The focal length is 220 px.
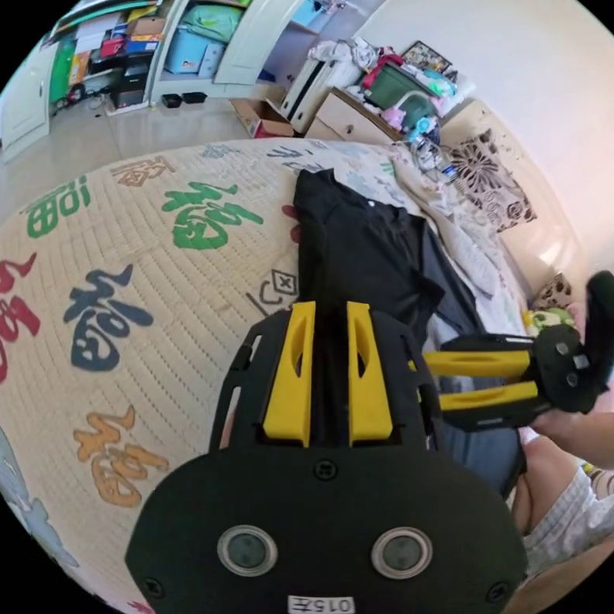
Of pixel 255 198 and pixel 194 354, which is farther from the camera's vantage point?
pixel 255 198

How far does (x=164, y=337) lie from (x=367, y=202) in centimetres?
34.6

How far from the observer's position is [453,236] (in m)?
0.44

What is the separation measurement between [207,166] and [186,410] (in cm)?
27.4

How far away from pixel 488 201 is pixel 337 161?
970 mm

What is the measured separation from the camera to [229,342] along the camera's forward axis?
0.15m

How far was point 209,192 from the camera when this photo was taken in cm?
21.1

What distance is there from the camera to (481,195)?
0.78 meters

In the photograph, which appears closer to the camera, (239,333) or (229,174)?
(239,333)

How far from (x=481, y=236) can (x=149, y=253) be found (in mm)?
1014

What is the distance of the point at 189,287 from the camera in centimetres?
15.9

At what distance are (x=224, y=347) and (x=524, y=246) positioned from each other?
1707mm

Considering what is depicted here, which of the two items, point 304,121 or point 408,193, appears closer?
point 408,193

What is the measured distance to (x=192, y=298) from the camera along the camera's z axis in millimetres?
156

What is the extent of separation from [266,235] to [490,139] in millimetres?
1391

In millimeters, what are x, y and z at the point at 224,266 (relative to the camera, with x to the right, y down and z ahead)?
(-72, -34, 179)

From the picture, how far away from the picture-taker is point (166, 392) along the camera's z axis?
0.12m

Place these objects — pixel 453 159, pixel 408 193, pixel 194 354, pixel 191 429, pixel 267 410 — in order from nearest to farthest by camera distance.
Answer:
pixel 267 410
pixel 191 429
pixel 194 354
pixel 408 193
pixel 453 159

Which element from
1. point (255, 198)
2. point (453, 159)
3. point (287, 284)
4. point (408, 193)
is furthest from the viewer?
point (453, 159)

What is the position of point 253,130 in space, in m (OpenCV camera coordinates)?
(-0.333, -0.992, 0.978)

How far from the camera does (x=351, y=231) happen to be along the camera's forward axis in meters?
0.27

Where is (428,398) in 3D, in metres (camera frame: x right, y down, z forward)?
(0.043, 0.034, 0.067)

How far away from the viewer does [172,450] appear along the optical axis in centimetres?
10.6
